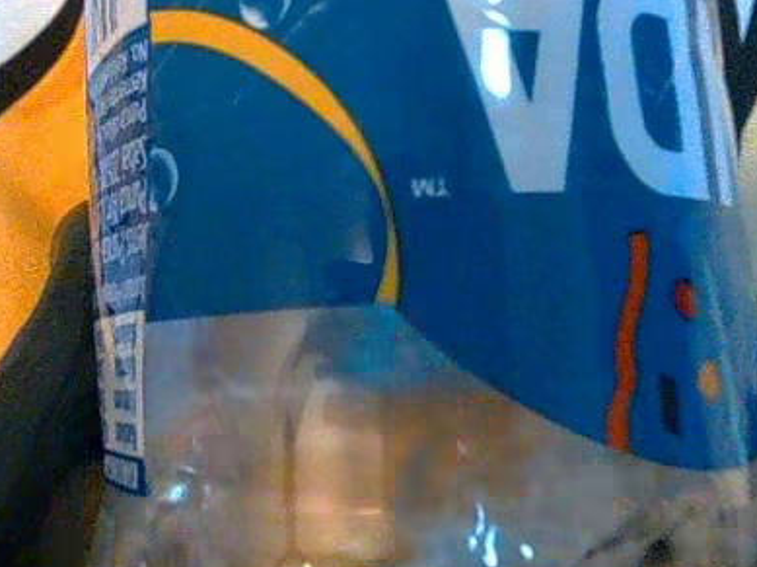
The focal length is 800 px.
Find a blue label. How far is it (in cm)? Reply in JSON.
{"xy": [452, 119], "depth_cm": 6.0}
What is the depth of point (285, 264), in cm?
6.0
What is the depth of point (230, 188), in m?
0.06
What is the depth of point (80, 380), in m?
0.07
